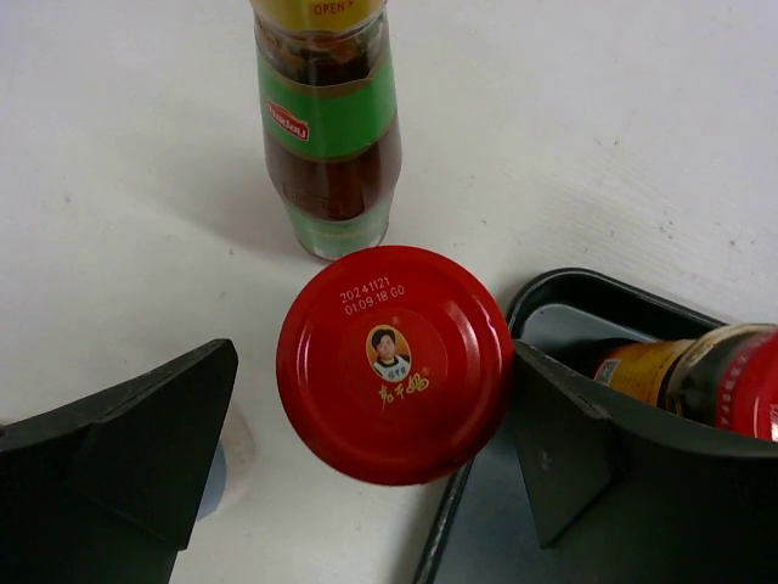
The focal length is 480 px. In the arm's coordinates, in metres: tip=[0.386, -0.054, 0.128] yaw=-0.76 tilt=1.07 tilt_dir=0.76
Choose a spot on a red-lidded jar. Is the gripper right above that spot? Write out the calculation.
Red-lidded jar: pixel (395, 353)
Spot straight below the gripper: (365, 351)
Gap right in the picture ≈ 0.006 m
Gap up in the picture ≈ -0.002 m
Picture right, in the arm's axes = (cos(yaw), sin(yaw)) = (cos(-0.76), sin(-0.76)) = (0.725, -0.689)
Picture up, in the arm's axes = (-sin(yaw), cos(yaw)) = (0.689, 0.725)
Move = gap right · picture right + gap up · picture up = 0.006 · (0.725, -0.689) + (-0.002) · (0.689, 0.725) = (0.003, -0.006) m
Target = tip + move = (0.386, -0.054) + (0.003, -0.006) = (0.389, -0.060) m
Length of the move = √(0.003² + (-0.006)²) = 0.007 m
Lined up (within 0.02 m)? 0.007 < 0.02, so yes
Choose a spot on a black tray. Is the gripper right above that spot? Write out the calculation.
Black tray: pixel (481, 542)
Spot straight below the gripper: (365, 351)
Gap right in the picture ≈ 0.069 m
Gap up in the picture ≈ -0.093 m
Picture right, in the arm's axes = (cos(yaw), sin(yaw)) = (cos(-0.76), sin(-0.76)) = (0.725, -0.689)
Picture up, in the arm's axes = (-sin(yaw), cos(yaw)) = (0.689, 0.725)
Move = gap right · picture right + gap up · picture up = 0.069 · (0.725, -0.689) + (-0.093) · (0.689, 0.725) = (-0.014, -0.115) m
Target = tip + move = (0.386, -0.054) + (-0.014, -0.115) = (0.372, -0.169) m
Length of the move = √((-0.014)² + (-0.115)²) = 0.116 m
Lined up (within 0.02 m)? 0.116 ≥ 0.02, so no
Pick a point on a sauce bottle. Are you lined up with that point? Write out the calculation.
Sauce bottle: pixel (333, 152)
Spot straight below the gripper: (365, 351)
Gap right in the picture ≈ -0.011 m
Gap up in the picture ≈ 0.058 m
Picture right, in the arm's axes = (cos(yaw), sin(yaw)) = (cos(-0.76), sin(-0.76)) = (0.725, -0.689)
Picture up, in the arm's axes = (-sin(yaw), cos(yaw)) = (0.689, 0.725)
Move = gap right · picture right + gap up · picture up = -0.011 · (0.725, -0.689) + 0.058 · (0.689, 0.725) = (0.032, 0.050) m
Target = tip + move = (0.386, -0.054) + (0.032, 0.050) = (0.418, -0.004) m
Length of the move = √(0.032² + 0.050²) = 0.059 m
Lined up (within 0.02 m)? 0.059 ≥ 0.02, so no
